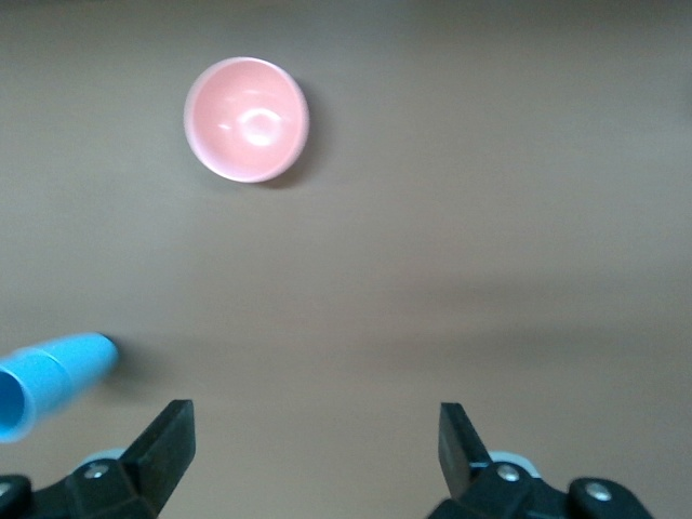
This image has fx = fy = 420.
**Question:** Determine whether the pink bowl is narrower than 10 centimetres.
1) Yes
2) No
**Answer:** 2) No

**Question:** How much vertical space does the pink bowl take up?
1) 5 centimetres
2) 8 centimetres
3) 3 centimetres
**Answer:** 1) 5 centimetres

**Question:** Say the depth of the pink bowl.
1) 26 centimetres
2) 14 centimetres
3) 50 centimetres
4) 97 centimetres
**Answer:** 3) 50 centimetres

